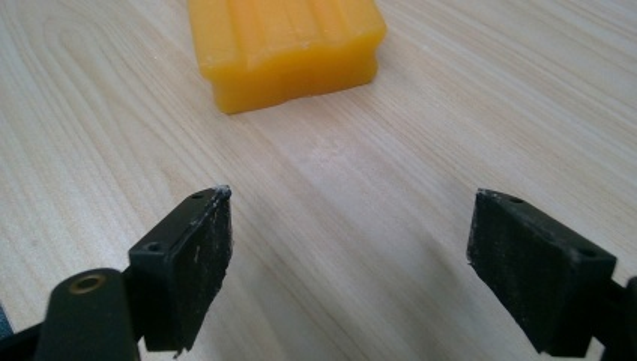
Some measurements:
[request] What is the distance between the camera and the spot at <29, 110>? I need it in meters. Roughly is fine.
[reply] 0.15
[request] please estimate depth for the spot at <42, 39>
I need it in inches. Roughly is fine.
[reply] 6
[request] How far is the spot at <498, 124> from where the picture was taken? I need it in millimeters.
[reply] 139
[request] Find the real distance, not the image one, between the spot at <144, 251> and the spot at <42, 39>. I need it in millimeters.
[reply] 170
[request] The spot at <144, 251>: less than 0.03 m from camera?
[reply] No
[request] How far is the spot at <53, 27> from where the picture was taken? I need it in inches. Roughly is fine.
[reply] 7
